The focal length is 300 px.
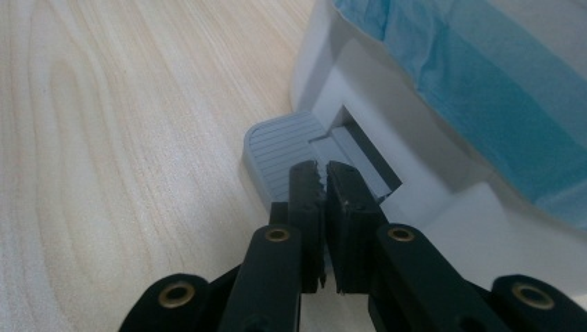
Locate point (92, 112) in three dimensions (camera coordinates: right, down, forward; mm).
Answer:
(-83, -22, 124)

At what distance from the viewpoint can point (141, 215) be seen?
0.106 m

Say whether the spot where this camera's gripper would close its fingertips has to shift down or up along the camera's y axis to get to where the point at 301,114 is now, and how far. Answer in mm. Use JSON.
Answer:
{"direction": "up", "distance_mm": 30}

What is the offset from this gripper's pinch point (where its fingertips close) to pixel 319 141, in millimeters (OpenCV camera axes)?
(2, -17, 17)

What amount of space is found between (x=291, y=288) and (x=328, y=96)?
95mm

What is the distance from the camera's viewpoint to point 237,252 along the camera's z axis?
10.9 cm

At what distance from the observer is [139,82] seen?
14.1 centimetres

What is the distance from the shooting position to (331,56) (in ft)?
0.401

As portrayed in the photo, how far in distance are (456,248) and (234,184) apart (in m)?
0.084

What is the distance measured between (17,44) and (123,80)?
0.045 m

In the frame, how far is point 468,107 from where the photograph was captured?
0.233 feet

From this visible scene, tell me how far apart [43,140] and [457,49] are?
13.8 centimetres

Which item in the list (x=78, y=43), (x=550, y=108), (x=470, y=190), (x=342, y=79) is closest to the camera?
(x=550, y=108)

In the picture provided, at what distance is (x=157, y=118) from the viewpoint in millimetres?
132

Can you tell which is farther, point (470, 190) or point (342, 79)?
point (342, 79)

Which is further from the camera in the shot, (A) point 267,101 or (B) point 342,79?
(A) point 267,101

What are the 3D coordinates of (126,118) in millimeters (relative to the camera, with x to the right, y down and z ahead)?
(-71, -20, 127)

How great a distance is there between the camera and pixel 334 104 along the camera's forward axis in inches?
5.11

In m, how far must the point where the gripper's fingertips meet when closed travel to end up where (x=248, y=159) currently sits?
0.031

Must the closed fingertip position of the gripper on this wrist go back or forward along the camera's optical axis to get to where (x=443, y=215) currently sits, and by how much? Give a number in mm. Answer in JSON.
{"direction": "back", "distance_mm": 17}

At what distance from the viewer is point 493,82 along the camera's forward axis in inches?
2.47

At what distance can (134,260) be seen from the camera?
0.320ft

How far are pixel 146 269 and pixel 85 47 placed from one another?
0.114 m

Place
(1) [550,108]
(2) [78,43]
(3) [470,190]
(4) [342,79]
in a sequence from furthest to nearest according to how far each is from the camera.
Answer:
(2) [78,43] > (4) [342,79] > (3) [470,190] > (1) [550,108]

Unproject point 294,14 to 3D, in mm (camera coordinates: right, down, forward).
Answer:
(1, -115, 229)

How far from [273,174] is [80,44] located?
11.5 cm

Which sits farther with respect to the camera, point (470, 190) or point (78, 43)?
point (78, 43)
